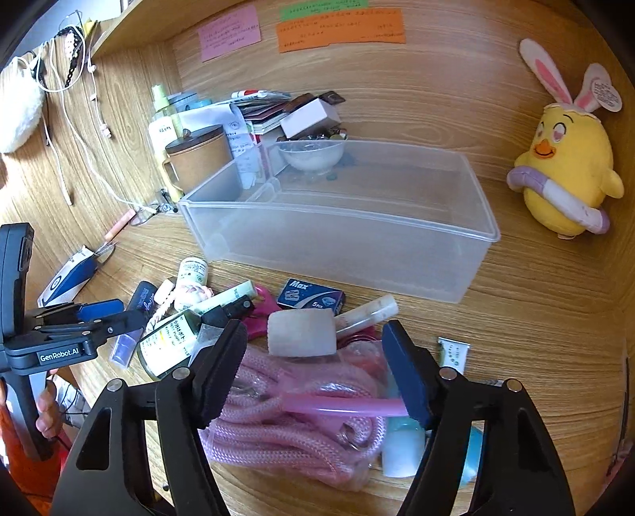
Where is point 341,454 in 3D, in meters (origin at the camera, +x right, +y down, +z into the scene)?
(0.014, 0.090, 0.091)

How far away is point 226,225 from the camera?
0.206 meters

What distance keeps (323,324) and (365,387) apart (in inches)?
1.62

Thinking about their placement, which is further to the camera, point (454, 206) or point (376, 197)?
point (376, 197)

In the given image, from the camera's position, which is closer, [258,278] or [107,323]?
[107,323]

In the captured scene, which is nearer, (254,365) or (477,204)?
(254,365)

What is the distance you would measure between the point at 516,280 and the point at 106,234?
1.983 ft

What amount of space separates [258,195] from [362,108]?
219 millimetres

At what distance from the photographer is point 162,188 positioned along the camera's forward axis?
0.441 metres

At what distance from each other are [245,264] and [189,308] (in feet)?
0.256

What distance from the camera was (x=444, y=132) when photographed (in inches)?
11.89

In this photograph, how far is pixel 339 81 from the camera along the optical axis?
311 millimetres

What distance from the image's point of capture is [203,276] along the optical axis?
0.684 ft

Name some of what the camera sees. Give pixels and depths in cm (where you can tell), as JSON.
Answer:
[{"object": "plush chick", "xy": [568, 171]}, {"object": "pink stick", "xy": [341, 407], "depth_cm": 10.0}, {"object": "white roll", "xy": [302, 332], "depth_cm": 12.2}, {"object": "clear plastic box", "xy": [337, 250]}]

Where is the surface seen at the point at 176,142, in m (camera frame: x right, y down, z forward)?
(-0.191, -0.170, 0.275)

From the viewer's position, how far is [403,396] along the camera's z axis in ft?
0.257

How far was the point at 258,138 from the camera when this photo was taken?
1.061 ft

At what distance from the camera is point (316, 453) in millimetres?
92
